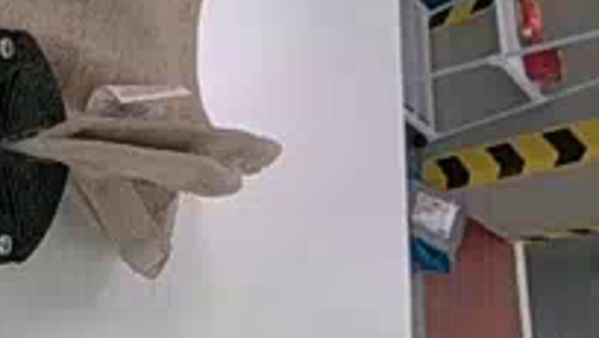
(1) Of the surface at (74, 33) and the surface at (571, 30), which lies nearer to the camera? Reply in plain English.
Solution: The surface at (74, 33) is closest.
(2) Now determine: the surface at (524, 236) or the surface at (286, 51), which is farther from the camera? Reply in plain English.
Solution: The surface at (524, 236), it's more distant.
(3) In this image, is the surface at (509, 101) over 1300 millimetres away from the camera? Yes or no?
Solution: yes
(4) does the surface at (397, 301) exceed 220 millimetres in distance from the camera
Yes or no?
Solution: yes
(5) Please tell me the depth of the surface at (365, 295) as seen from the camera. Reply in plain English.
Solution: Close to 372 millimetres.
